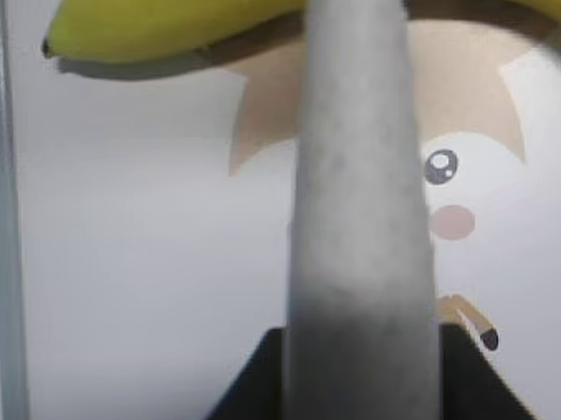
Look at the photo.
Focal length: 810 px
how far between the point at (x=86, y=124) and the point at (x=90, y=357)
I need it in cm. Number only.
6.8

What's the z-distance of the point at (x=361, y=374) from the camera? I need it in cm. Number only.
8.7

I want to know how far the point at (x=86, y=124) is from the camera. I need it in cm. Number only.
24.4

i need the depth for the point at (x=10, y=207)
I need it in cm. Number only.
24.7

